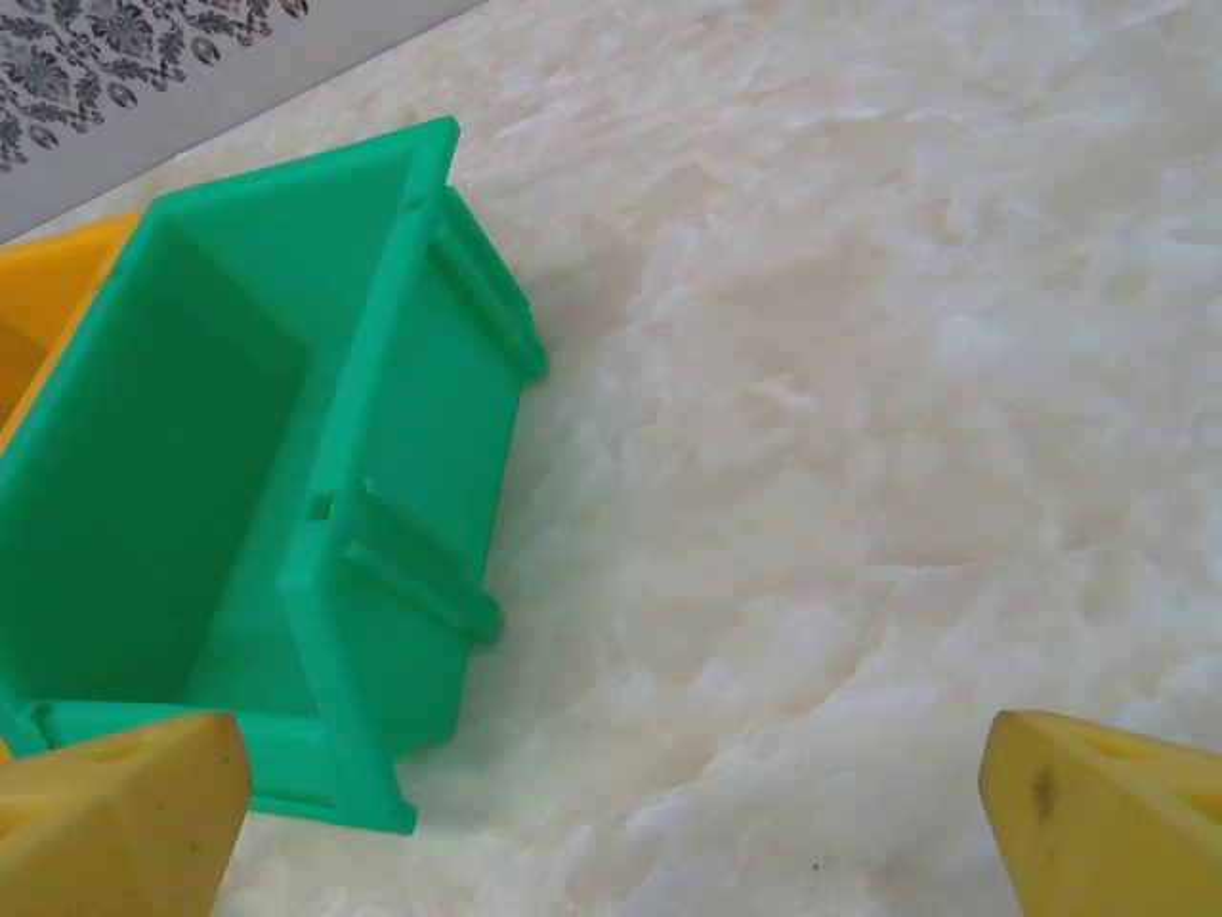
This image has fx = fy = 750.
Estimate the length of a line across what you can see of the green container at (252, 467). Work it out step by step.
Actual size ≈ 13.1 cm
Edge pixels: (33, 407), (497, 490)
Size in pixels = sqrt((497 - 33)^2 + (490 - 407)^2) = 471 px
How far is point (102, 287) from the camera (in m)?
0.233
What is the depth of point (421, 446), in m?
0.191
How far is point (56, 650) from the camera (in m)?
0.202
